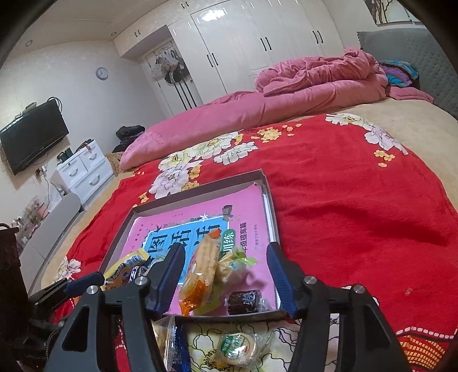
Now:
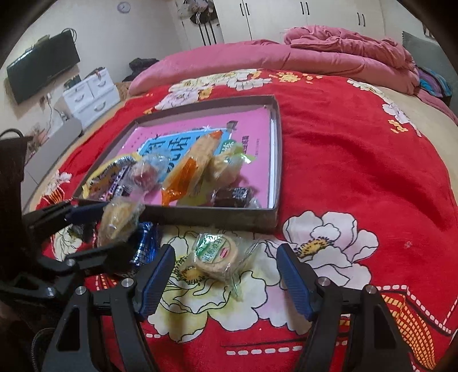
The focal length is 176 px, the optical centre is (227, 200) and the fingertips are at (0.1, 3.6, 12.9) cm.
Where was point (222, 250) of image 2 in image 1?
[243, 347]
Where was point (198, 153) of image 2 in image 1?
[204, 267]
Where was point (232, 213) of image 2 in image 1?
[246, 317]
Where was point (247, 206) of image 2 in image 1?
[257, 308]
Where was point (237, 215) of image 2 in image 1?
[250, 317]
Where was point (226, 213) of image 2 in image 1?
[240, 317]
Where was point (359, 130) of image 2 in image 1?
[351, 183]
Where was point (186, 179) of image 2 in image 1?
[199, 296]
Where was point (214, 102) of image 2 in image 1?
[206, 187]
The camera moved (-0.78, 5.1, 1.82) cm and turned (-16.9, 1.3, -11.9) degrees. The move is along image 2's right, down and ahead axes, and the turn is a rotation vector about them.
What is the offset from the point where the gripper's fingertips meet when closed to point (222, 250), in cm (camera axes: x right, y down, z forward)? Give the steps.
Same point in image 1: (243, 347)
Lens distortion: too large to triangulate
Depth by eye: about 12.3 cm
Right of the camera = (x - centre x) * depth / focal length = (222 - 227) * 12.3 / 176 = -0.3 cm
Down from the camera = (y - centre y) * depth / focal length = (250 - 200) * 12.3 / 176 = 3.5 cm
Offset = (right, down, depth) - fingertips = (-0.3, 3.5, 12.3) - (0.1, 3.6, 12.9) = (-0.4, -0.1, -0.6) cm
Between the fingers? yes
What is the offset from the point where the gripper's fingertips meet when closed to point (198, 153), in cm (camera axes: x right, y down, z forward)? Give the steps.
Same point in image 1: (204, 267)
Lens distortion: too large to triangulate
Depth by eye: about 14.9 cm
Right of the camera = (x - centre x) * depth / focal length = (198 - 227) * 14.9 / 176 = -2.5 cm
Down from the camera = (y - centre y) * depth / focal length = (153 - 200) * 14.9 / 176 = -4.0 cm
Offset = (right, down, depth) - fingertips = (-2.5, -4.0, 14.9) - (0.1, 3.6, 12.9) = (-2.6, -7.6, 2.0) cm
Between the fingers? no
